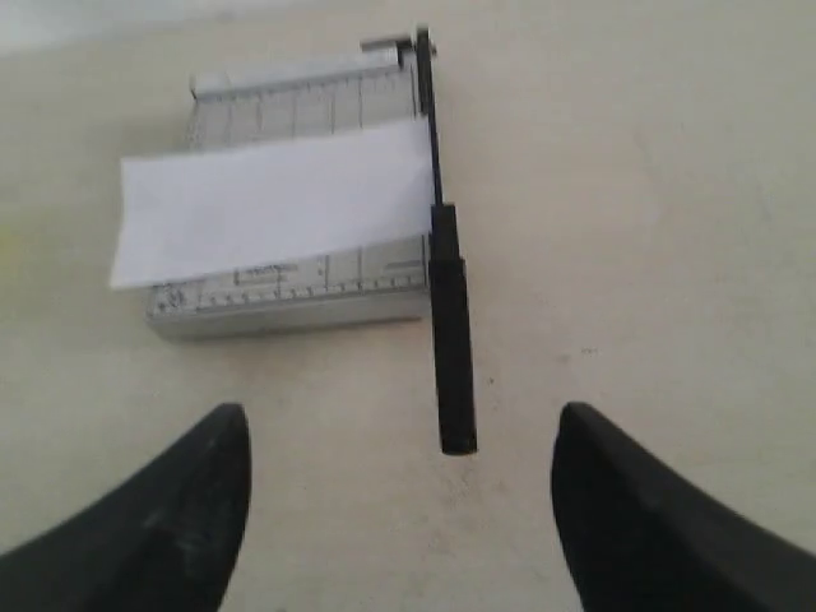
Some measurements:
Operator: Still short of the paper @ 259,204 after the jaws advance 200 mm straight ahead? Format: JSON
Robot: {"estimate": true}
Operator: Left of the end effector or right of it, where's the paper @ 259,204? Format: JSON
Robot: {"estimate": "left"}
